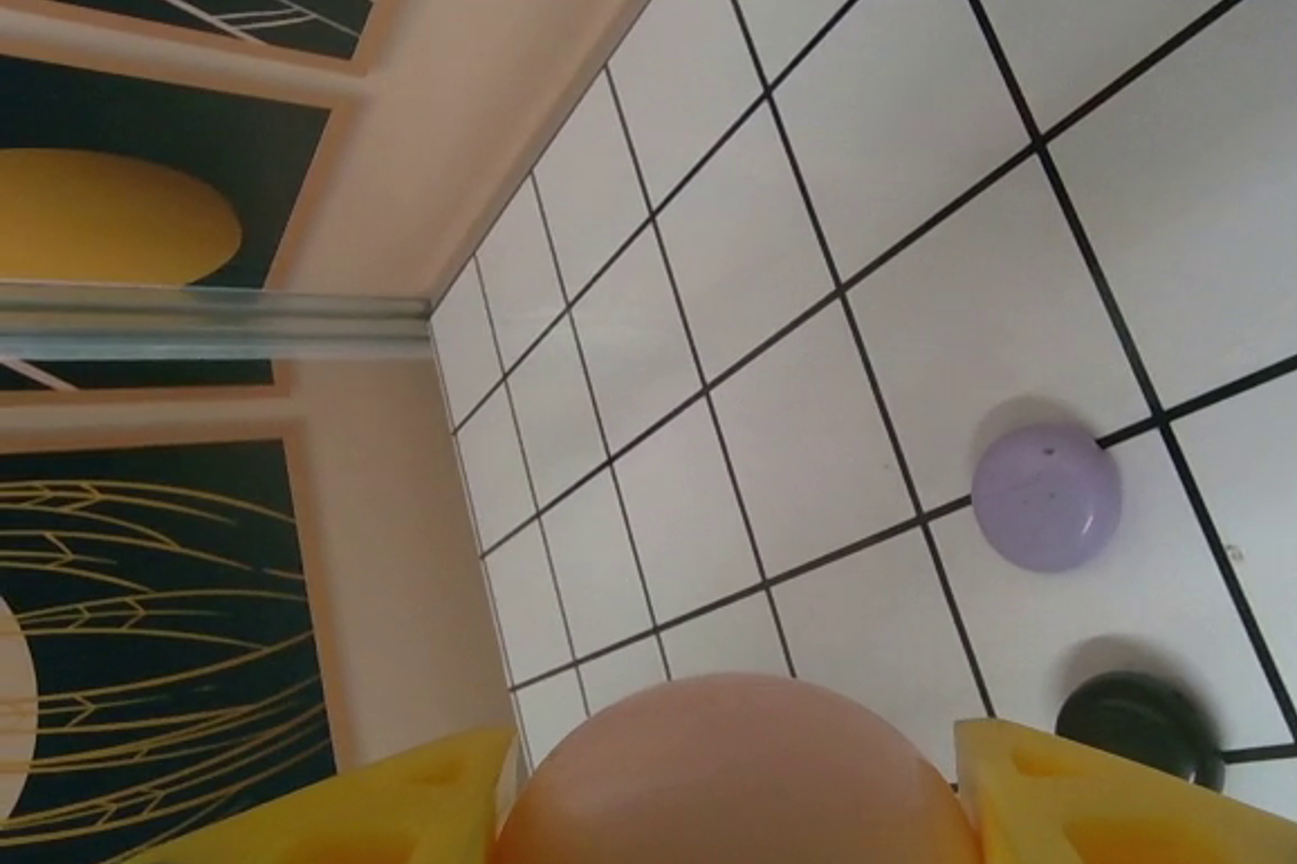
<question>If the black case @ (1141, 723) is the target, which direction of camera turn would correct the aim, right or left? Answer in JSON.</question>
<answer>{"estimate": "right"}</answer>
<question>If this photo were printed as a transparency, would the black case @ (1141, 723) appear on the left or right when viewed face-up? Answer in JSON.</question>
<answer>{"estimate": "right"}</answer>
